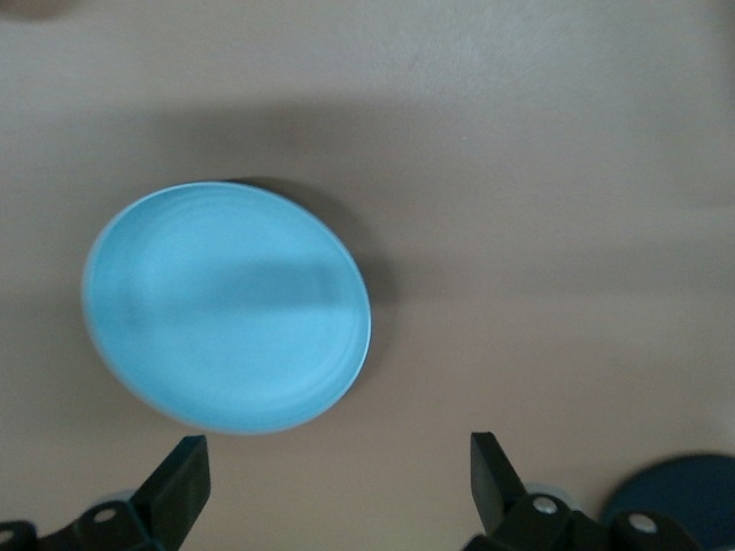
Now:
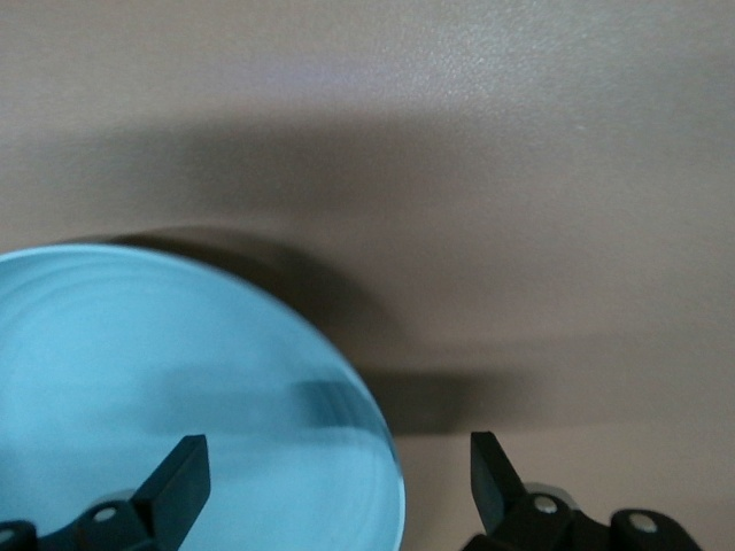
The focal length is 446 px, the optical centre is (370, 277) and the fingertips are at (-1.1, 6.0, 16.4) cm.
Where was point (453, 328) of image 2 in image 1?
[401, 238]
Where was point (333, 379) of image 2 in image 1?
[337, 263]
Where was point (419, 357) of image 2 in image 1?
[382, 253]
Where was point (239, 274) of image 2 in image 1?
[291, 201]
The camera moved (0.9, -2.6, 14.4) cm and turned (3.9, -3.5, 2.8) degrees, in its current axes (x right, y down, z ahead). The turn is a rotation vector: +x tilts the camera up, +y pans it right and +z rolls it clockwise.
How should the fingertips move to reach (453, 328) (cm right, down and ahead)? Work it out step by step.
In image 1: (401, 238)
Lens distortion: small
Corrected for the turn = (401, 238) rotated by (-3.9, 3.5, -2.8) degrees = (427, 266)
Shift in y = 266 - 328 = -62 px
Pixels from centre = 266 - 277 = -11 px
Depth = (focal length * move down - pixels from centre * move ahead) / shift = (446 * (-2.6) - (-11) * 14.4) / (-62) = (-1159.6 - (-158.4)) / (-62) = -1001.2 / (-62) = 16.1 cm
Right of the camera = (x - centre x) * depth / focal length = (453 - 370) * 16.1 / 446 = 3.0 cm
Down from the camera = (y - centre y) * depth / focal length = (328 - 277) * 16.1 / 446 = 1.8 cm
Offset = (right, down, depth) - fingertips = (3.0, 1.8, 16.1) - (-1.1, 6.0, 16.4) = (4.1, -4.2, -0.3) cm
Between the fingers? no
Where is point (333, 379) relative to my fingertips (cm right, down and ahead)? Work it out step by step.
In image 1: (337, 263)
Lens distortion: small
Corrected for the turn = (337, 263) rotated by (-3.9, 3.5, -2.8) degrees = (364, 294)
Shift in y = 294 - 379 = -85 px
Pixels from centre = 294 - 277 = 17 px
Depth = (focal length * move down - pixels from centre * move ahead) / shift = (446 * (-2.6) - 17 * 14.4) / (-85) = (-1159.6 - 244.8) / (-85) = -1404.4 / (-85) = 16.5 cm
Right of the camera = (x - centre x) * depth / focal length = (333 - 370) * 16.5 / 446 = -1.4 cm
Down from the camera = (y - centre y) * depth / focal length = (379 - 277) * 16.5 / 446 = 3.8 cm
Offset = (right, down, depth) - fingertips = (-1.4, 3.8, 16.5) - (-1.1, 6.0, 16.4) = (-0.3, -2.2, 0.1) cm
Between the fingers? no
